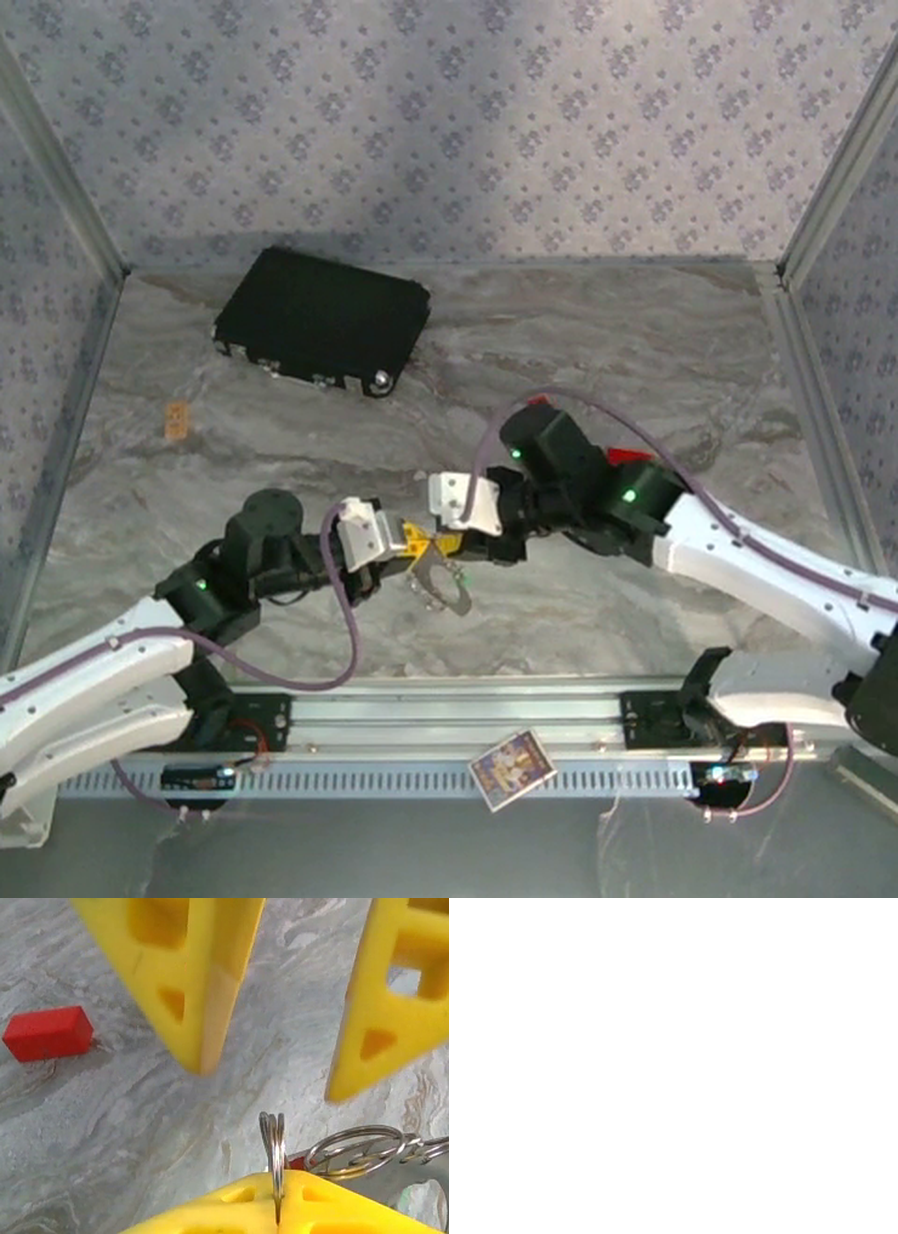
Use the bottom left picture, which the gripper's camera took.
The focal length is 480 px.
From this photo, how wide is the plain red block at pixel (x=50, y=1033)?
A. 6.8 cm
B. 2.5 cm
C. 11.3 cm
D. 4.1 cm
D
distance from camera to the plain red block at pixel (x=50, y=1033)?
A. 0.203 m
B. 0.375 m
B
